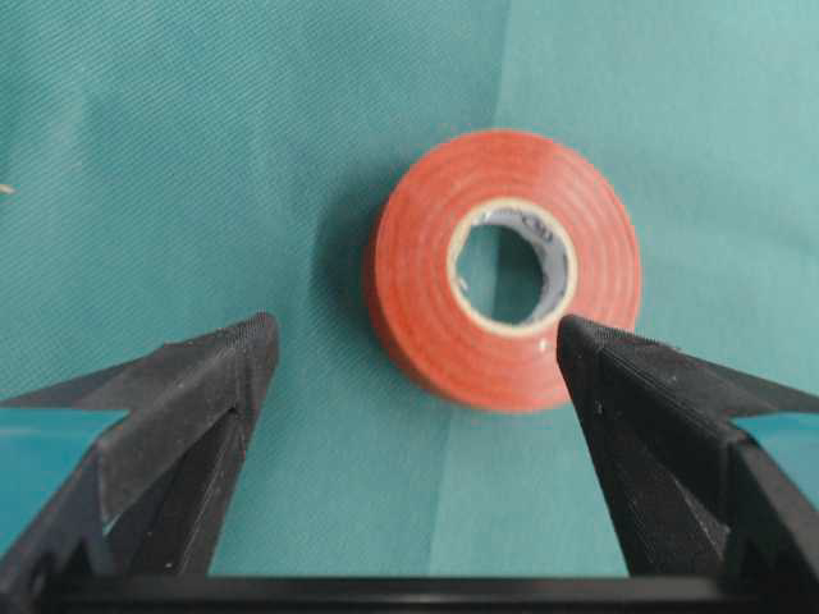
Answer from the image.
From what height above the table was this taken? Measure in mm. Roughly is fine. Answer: The camera is at 214 mm.
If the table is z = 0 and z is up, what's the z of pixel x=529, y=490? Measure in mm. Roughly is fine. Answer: Its height is 0 mm.
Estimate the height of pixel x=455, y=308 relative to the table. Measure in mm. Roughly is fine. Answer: It's 21 mm up.
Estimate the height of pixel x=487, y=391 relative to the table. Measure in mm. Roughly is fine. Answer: It's 20 mm up.
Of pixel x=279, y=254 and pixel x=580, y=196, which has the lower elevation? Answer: Pixel x=279, y=254 is lower.
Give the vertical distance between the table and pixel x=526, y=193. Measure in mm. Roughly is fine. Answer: It's 22 mm up.
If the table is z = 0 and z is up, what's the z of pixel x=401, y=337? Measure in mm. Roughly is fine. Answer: Its height is 20 mm.
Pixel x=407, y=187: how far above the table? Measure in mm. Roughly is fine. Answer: Its height is 21 mm.
